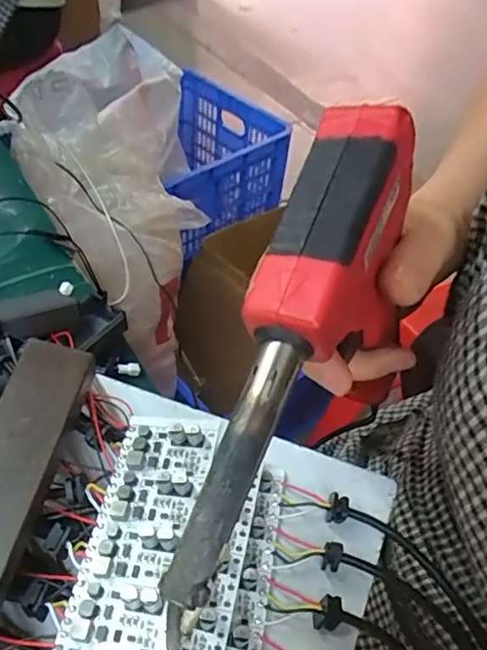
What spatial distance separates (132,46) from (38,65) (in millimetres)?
207

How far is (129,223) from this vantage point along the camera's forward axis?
785mm

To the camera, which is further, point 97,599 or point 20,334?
point 20,334

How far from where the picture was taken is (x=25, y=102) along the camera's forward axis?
1.129 metres

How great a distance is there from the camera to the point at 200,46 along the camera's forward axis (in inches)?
91.95

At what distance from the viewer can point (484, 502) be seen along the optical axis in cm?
20.2

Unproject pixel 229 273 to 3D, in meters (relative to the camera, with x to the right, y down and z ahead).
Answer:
(-0.037, -0.077, 1.068)

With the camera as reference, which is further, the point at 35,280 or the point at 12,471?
the point at 35,280

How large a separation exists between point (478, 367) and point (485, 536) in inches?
2.54

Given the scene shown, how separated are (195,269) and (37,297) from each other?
0.875 m

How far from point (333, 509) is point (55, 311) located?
0.608 feet

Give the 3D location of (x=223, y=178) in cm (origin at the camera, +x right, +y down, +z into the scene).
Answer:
(-5.9, -27.8, 123.2)

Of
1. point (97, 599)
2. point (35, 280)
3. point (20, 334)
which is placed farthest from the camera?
point (35, 280)

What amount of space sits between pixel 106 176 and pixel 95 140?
0.062m

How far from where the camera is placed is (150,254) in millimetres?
818

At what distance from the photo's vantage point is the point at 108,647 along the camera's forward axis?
0.154 meters

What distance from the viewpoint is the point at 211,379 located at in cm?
115.5

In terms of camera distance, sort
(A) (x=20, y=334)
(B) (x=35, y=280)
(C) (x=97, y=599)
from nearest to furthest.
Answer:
(C) (x=97, y=599)
(A) (x=20, y=334)
(B) (x=35, y=280)

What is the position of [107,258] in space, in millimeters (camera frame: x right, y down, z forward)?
(-183, -75, 713)

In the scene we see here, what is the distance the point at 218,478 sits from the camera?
15.1 cm

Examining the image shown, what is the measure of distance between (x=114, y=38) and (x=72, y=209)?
0.693 metres

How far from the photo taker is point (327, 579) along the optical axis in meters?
0.207
